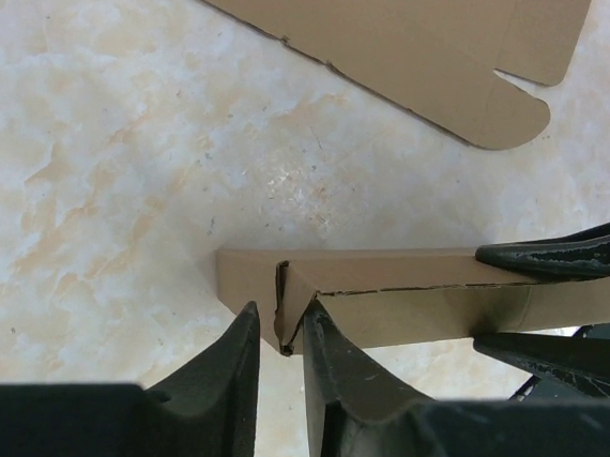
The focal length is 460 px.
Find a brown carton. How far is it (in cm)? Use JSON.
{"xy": [418, 46], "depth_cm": 31.4}
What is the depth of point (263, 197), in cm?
28.5
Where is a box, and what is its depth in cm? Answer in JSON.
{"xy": [400, 298], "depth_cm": 15.0}
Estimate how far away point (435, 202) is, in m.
0.321
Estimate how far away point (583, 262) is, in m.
0.137
